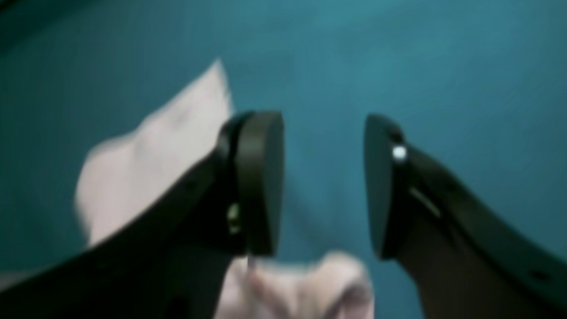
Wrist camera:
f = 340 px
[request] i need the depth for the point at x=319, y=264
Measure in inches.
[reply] 8.6in.
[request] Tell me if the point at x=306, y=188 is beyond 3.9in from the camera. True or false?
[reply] True.
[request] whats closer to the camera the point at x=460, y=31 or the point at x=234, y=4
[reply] The point at x=460, y=31.
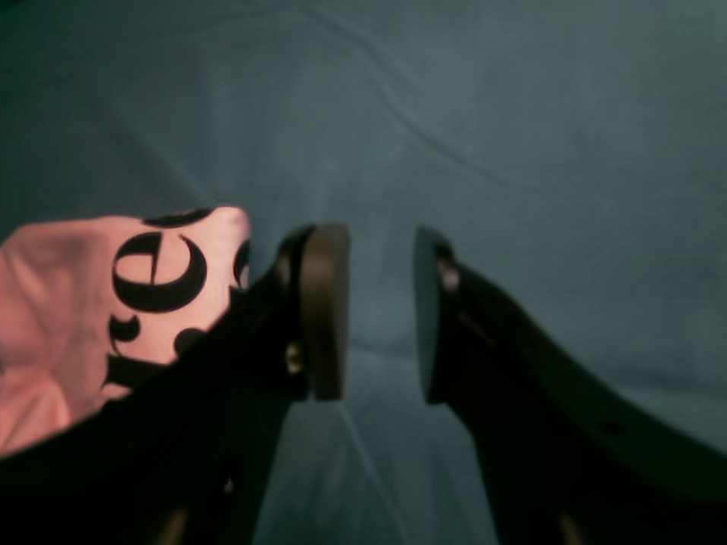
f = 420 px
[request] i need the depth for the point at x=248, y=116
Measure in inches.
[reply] 11.4in.
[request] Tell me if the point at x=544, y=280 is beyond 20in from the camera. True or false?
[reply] False.
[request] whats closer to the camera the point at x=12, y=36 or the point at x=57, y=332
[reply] The point at x=57, y=332.
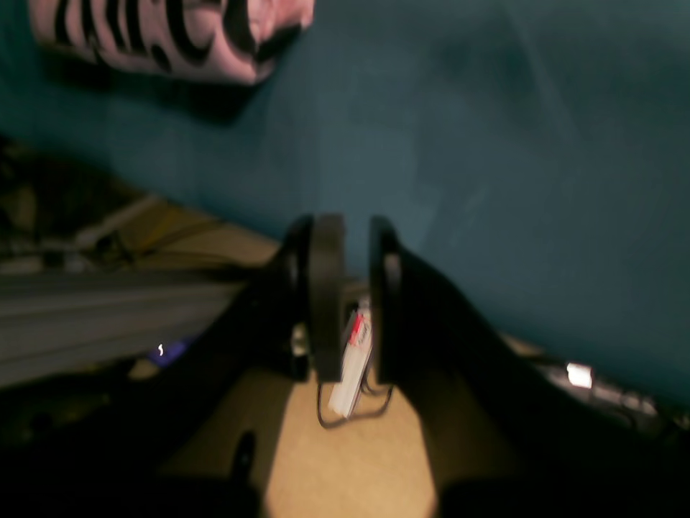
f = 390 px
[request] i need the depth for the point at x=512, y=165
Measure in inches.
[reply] 7.1in.
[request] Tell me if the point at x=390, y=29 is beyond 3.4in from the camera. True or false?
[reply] True.
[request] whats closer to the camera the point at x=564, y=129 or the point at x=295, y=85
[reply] The point at x=564, y=129.
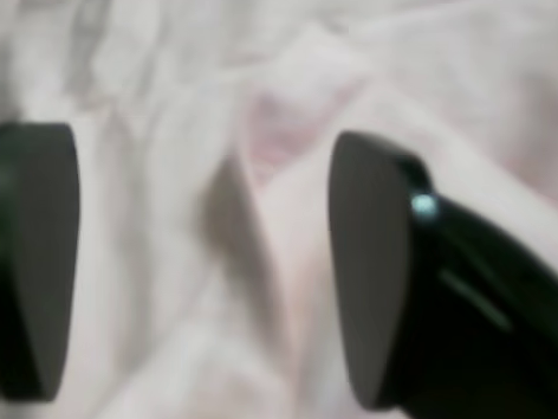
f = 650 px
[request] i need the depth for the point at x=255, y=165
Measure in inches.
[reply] 9.0in.
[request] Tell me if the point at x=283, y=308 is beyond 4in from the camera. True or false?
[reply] True.
